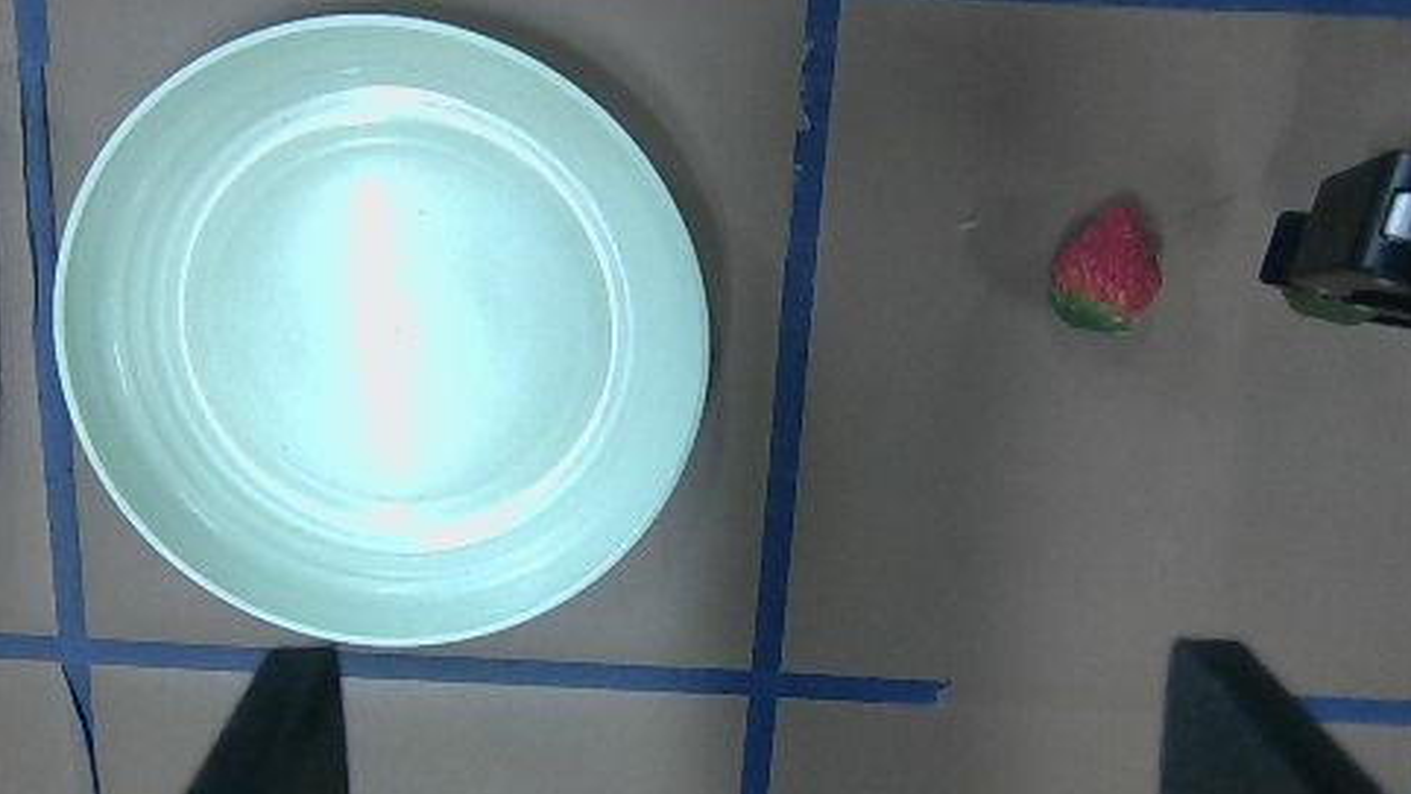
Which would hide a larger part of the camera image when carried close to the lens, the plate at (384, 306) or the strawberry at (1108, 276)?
the plate
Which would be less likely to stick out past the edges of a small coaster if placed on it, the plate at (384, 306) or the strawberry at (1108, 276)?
the strawberry
